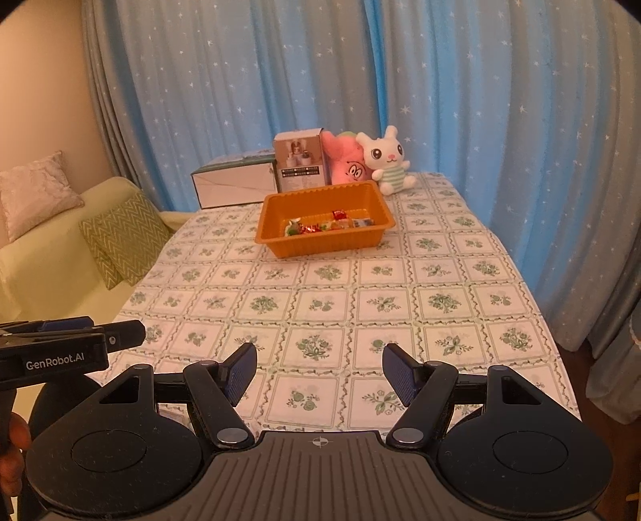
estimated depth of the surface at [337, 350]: 41.7cm
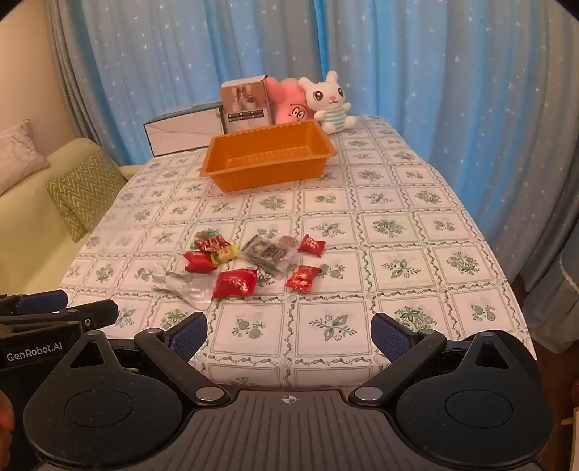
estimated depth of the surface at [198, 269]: 37.9cm
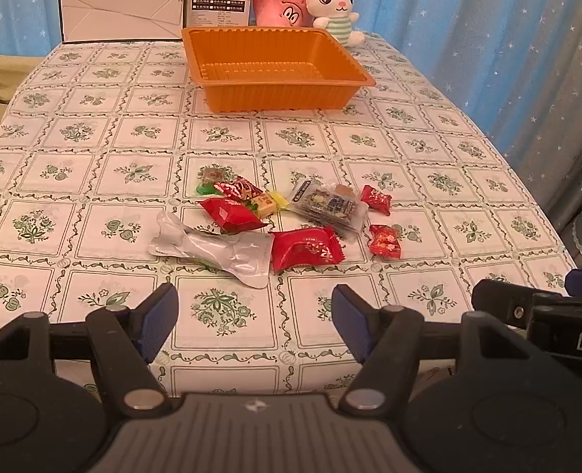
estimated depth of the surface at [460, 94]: 104.8cm
